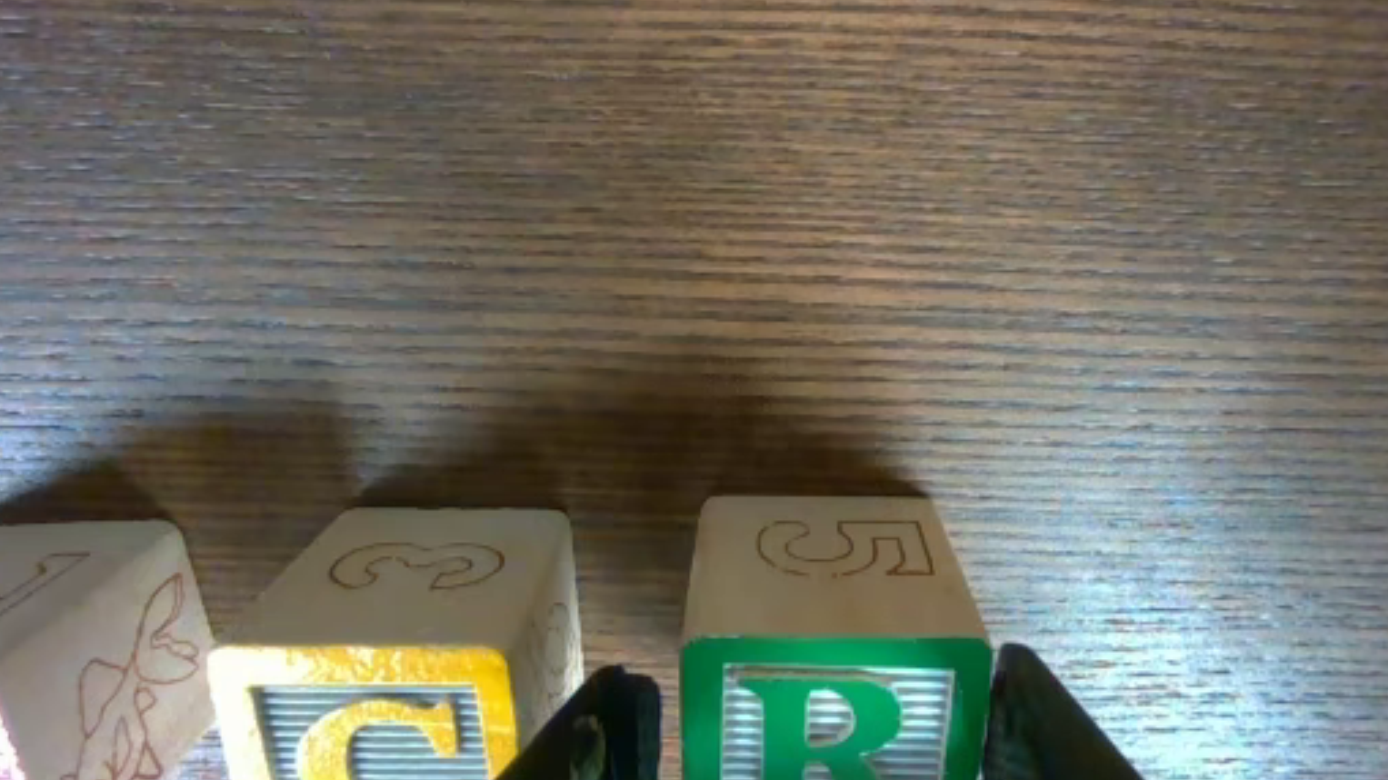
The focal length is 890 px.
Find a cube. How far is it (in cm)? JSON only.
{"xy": [833, 658], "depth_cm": 8.3}
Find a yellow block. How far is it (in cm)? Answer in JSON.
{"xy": [246, 669], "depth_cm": 8.6}
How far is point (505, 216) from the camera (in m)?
0.102
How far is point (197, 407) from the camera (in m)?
0.109
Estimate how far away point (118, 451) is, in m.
0.110
